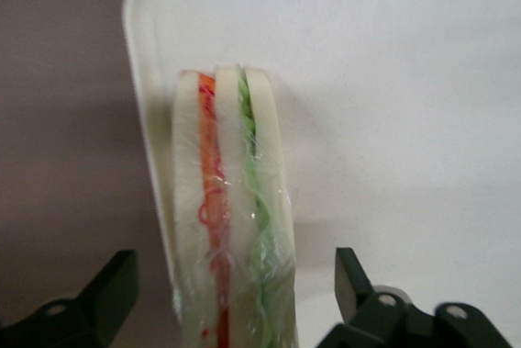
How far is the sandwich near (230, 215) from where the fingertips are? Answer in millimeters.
31
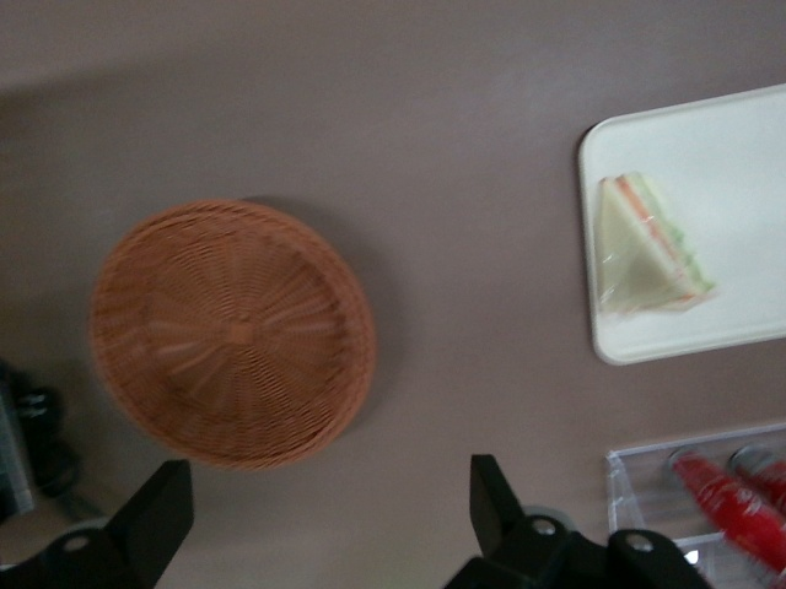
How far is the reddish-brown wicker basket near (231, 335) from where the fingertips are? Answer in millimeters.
404
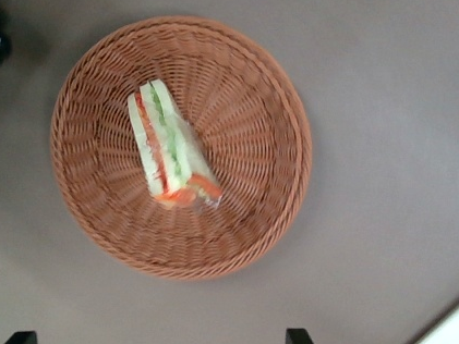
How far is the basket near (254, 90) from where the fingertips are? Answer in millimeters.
367
